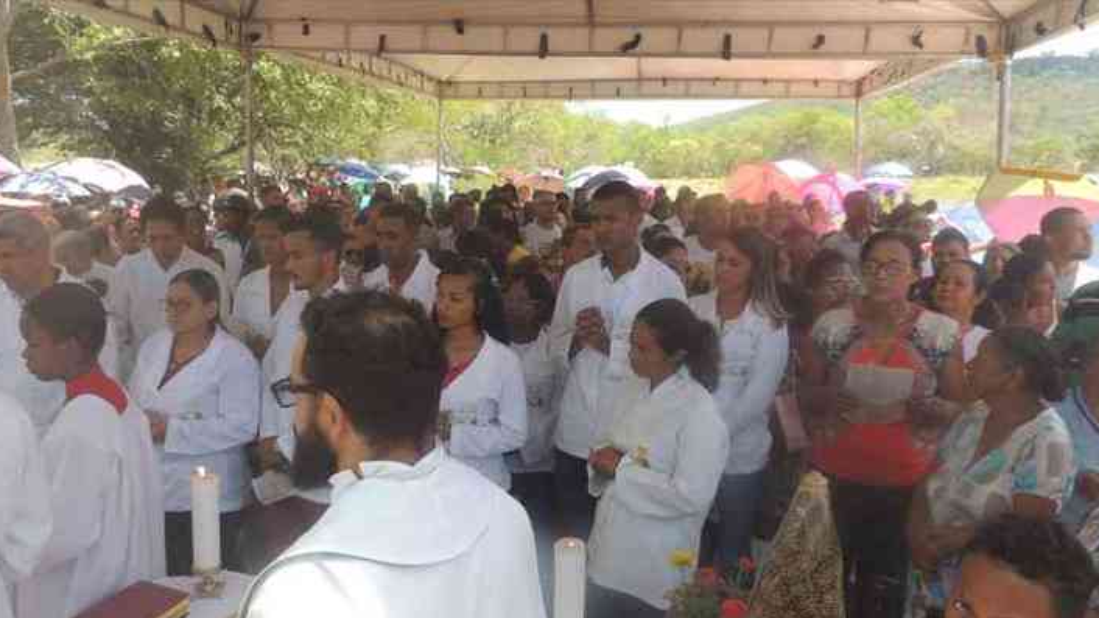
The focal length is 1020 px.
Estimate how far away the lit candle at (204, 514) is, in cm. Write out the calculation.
Endpoints: (203, 465), (206, 575)
Actual size ≈ 27.2 cm
Apparent size = √((206 - 203)² + (575 - 465)²) = 110 px
Distance = focal length × actual size / apparent size = 1020 × 27.2 / 110 = 252.2 cm
